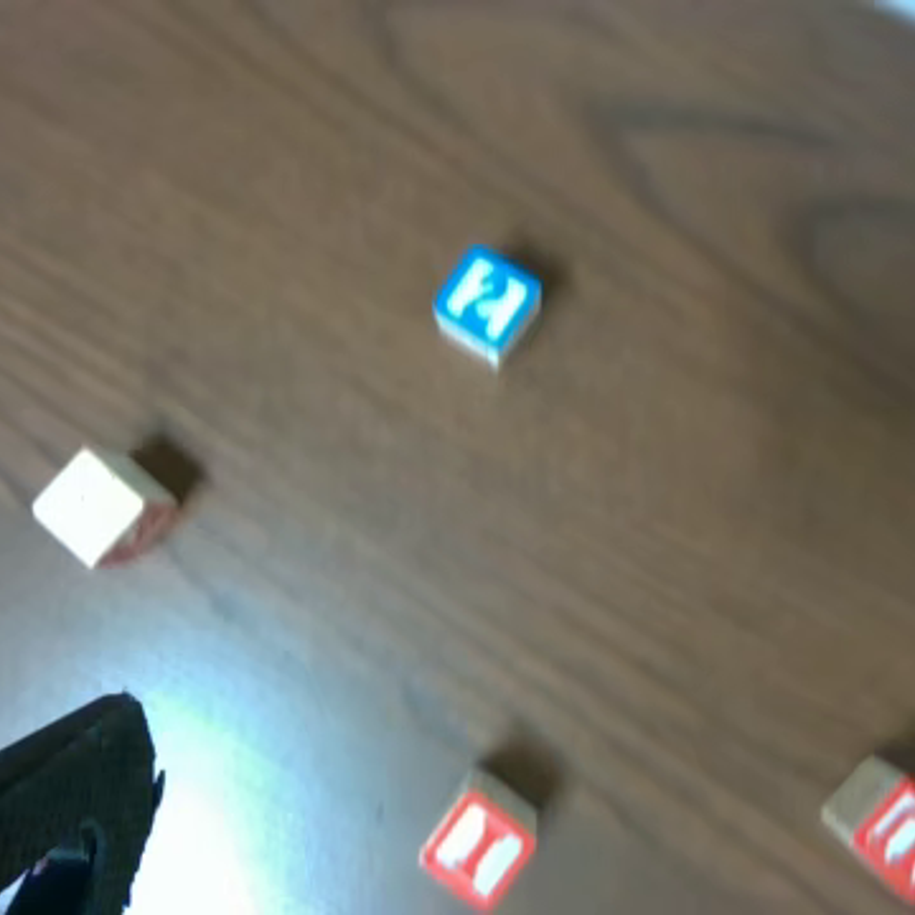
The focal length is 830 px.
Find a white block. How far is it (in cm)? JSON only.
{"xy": [105, 507], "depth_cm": 28.9}
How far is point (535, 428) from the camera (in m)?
0.325
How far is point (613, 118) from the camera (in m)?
0.339
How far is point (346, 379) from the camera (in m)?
0.326
